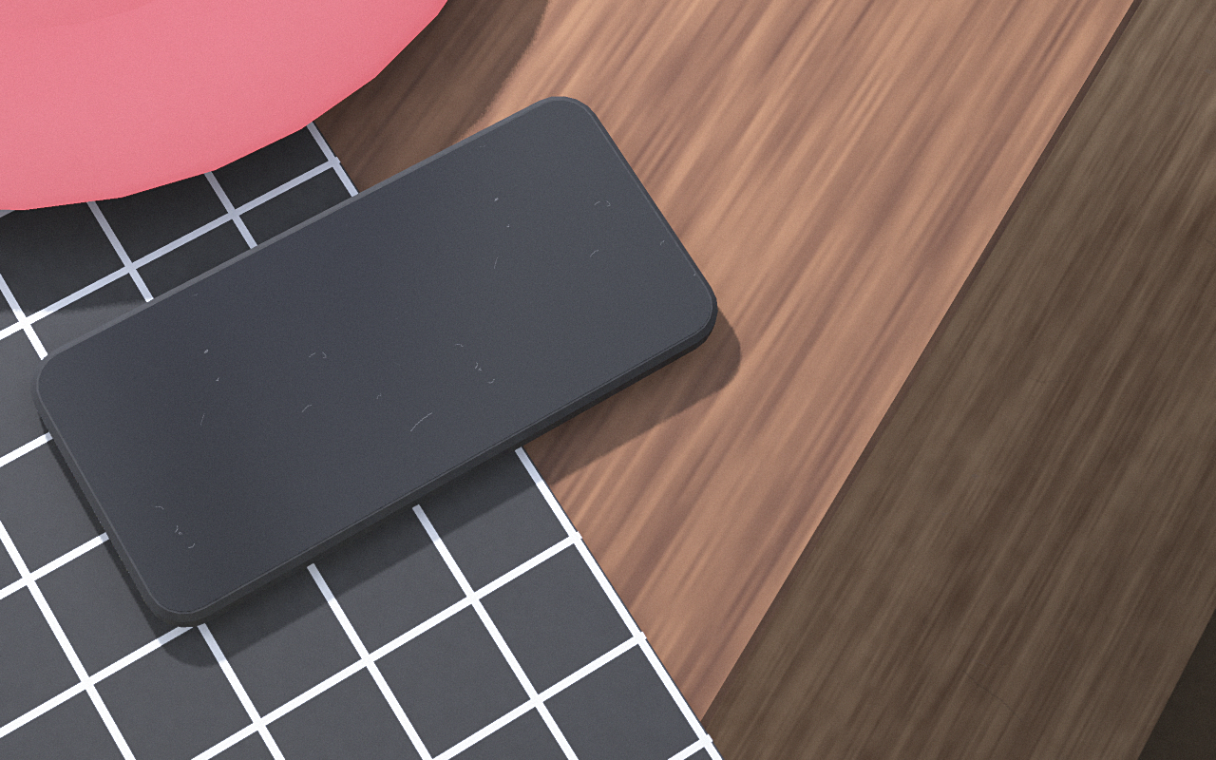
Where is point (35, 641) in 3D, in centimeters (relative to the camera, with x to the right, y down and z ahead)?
(-12.6, 5.8, 47.2)

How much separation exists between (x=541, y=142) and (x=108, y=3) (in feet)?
0.36

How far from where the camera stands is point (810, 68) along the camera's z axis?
540 millimetres

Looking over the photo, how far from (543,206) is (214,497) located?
4.09 inches

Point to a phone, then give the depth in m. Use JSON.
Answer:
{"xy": [370, 358], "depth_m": 0.493}

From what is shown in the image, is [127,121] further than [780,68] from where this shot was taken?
No

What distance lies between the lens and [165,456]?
1.577 ft

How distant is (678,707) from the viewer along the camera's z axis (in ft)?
1.58

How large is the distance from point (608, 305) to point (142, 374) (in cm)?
10.8

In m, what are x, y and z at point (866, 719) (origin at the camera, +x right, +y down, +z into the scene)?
(0.136, 0.178, 1.124)

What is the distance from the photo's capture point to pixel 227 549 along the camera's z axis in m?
0.47

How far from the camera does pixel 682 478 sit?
500mm

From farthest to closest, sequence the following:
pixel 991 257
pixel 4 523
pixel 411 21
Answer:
pixel 991 257 > pixel 411 21 > pixel 4 523

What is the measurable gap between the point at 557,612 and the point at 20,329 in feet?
0.46

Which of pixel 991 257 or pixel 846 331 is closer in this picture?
pixel 846 331

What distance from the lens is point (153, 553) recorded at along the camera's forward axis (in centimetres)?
47.3

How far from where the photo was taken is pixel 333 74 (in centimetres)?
50.7

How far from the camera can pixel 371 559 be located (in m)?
0.49
